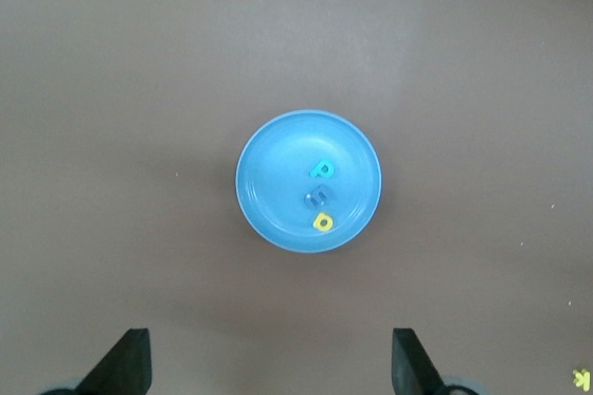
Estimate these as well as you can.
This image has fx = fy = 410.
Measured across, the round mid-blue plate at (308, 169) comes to 20 cm.
